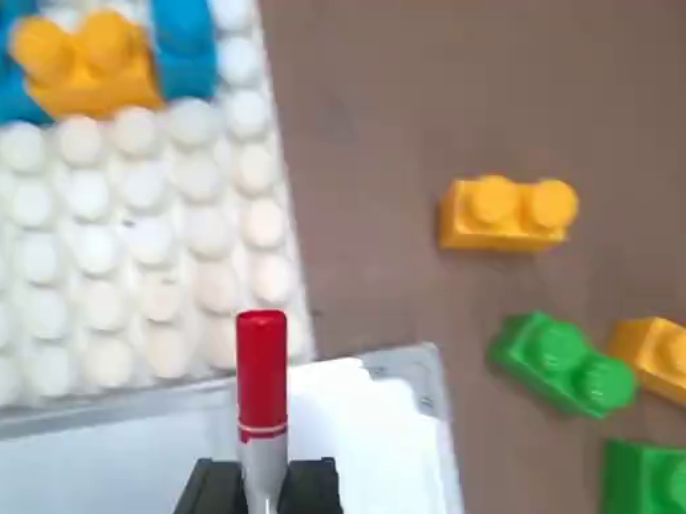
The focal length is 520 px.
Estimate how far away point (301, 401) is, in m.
0.285
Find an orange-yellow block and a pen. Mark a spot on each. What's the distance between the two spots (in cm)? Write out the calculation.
Orange-yellow block: at (92, 72), depth ≈ 26.1 cm
Pen: at (260, 328), depth ≈ 12.1 cm
Offset across the image ≈ 16.2 cm
Depth offset = 26.1 - 12.1 = 14.0 cm
Total distance = √(offset across the image² + depth offset²) = √(16.2² + 14.0²) = 21.4 cm
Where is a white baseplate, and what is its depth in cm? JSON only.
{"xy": [80, 258], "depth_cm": 27.8}
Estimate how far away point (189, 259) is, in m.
0.286
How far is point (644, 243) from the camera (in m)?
0.325
